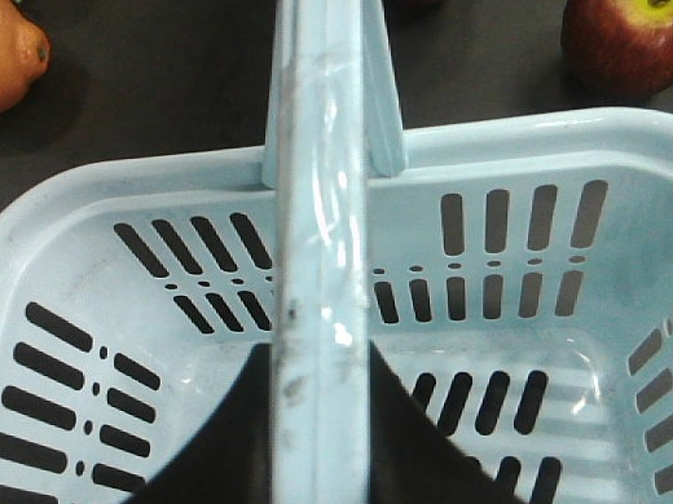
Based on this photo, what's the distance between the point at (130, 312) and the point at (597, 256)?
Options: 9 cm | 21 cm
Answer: 21 cm
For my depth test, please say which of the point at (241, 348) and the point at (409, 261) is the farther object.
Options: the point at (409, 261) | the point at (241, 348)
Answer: the point at (241, 348)
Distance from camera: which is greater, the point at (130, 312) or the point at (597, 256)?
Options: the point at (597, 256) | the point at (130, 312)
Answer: the point at (130, 312)
